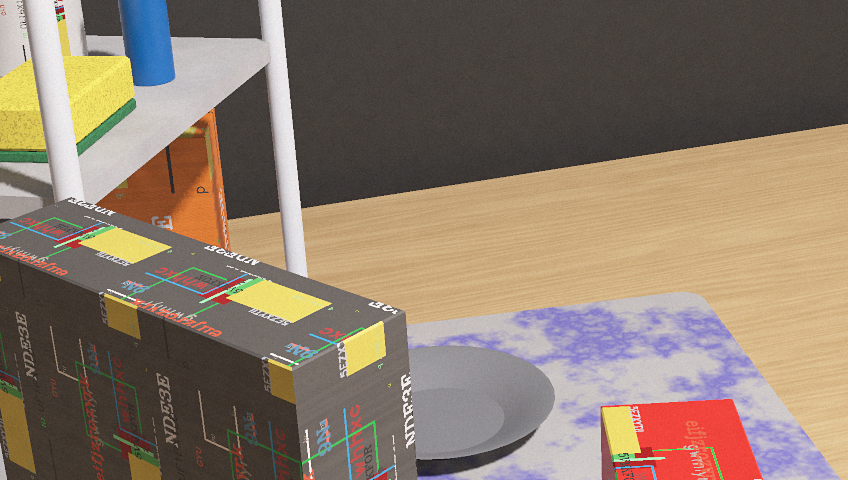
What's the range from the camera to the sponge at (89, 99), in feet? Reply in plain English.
In camera coordinates, the sponge at (89, 99) has a depth of 2.7 ft.
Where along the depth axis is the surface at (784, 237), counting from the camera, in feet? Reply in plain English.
The camera depth at the surface at (784, 237) is 4.3 ft.
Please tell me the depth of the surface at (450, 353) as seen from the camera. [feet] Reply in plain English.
The camera sees the surface at (450, 353) at a depth of 3.7 ft.
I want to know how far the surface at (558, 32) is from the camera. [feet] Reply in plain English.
In this image, the depth of the surface at (558, 32) is roughly 4.9 ft.
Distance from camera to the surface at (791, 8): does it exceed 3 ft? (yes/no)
Yes
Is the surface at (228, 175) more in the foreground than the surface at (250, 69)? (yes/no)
No
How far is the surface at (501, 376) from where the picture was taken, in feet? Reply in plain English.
Looking through the camera, the surface at (501, 376) is about 3.6 ft away.
